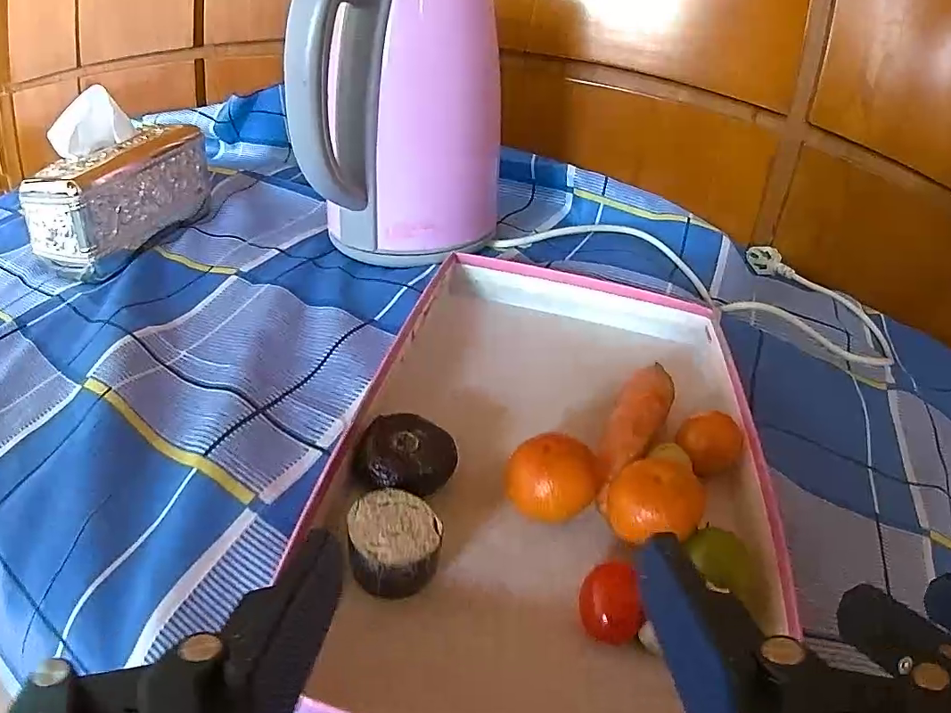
(1) To move the orange at (550, 473) onto the spot where the pink-edged tray at (481, 667) is, which way and how far in camera left/right, up/down and forward/back?
Solution: 1.1 in left; 2.6 in down; 1.5 in back
(2) quick depth q: does the pink-edged tray at (481, 667) need to go farther from the cam or closer to the cam to get to the carrot at (644, 401)?
Solution: farther
(3) The silver tissue box at (94, 208) is the target. Which way does the orange at (550, 473) have to move in the image to reach it, right or left?
Solution: left
(4) With the pink-edged tray at (481, 667) as the fixed target, is the pink kettle at (392, 43) moved down or up in the image?
Solution: down
